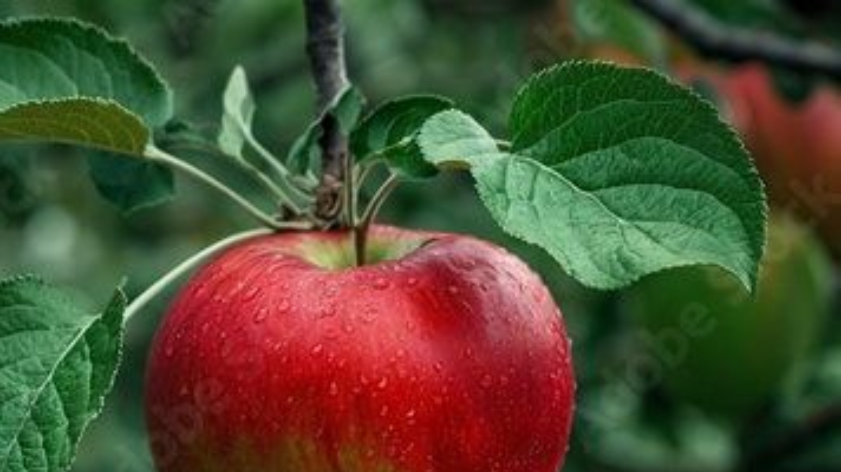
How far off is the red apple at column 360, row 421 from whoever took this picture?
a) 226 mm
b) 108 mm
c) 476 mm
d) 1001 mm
c
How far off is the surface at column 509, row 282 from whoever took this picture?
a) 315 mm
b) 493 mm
b
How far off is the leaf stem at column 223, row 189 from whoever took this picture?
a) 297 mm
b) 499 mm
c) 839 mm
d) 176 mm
b
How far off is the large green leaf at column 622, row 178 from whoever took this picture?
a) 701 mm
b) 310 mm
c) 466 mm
c
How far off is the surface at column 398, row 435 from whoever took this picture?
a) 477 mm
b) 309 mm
a
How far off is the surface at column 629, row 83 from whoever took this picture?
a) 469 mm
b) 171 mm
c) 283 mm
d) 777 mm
a
